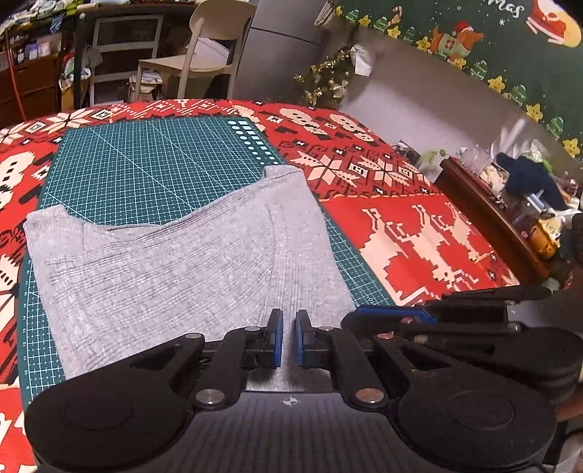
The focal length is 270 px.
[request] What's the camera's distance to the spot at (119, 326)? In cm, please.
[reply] 12.6 centimeters
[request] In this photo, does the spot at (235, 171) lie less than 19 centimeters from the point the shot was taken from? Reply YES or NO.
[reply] NO
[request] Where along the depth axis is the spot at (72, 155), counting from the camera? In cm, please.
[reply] 23.1 centimeters
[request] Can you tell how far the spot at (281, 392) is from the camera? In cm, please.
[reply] 6.1 centimeters
